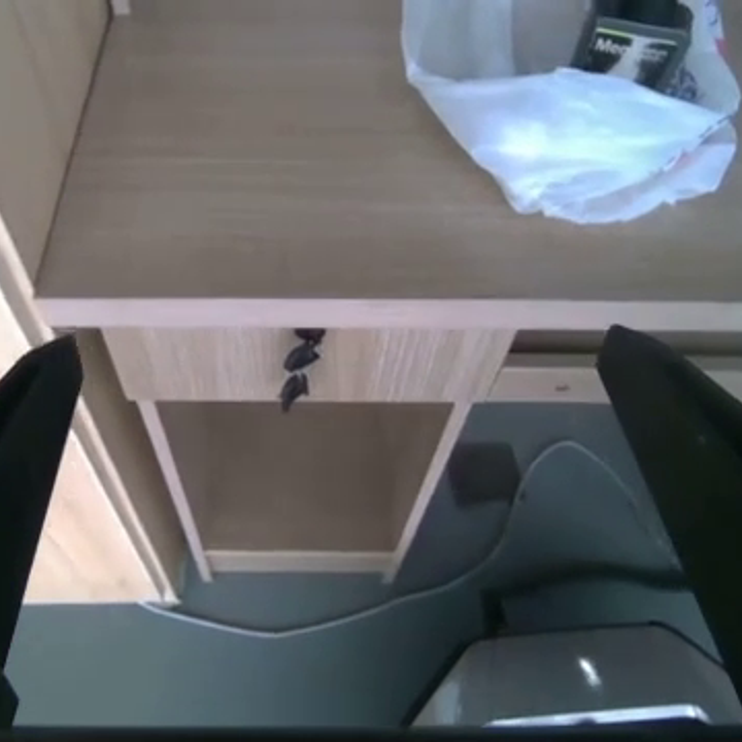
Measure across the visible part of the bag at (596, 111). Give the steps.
Physical span ≈ 18.2 cm
Opposite edges: (435, 111), (734, 111)
Span in the image = 734 - 435 = 299 px
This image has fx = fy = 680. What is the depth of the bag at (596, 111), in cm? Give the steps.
Distance = focal length × physical span / span in the image = 680 × 18.2 / 299 = 41.4 cm
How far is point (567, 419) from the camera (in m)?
1.180
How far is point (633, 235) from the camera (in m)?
0.449
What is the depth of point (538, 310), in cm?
42.2
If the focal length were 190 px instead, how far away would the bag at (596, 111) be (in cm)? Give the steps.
Distance = focal length × physical span / span in the image = 190 × 18.2 / 299 = 11.6 cm
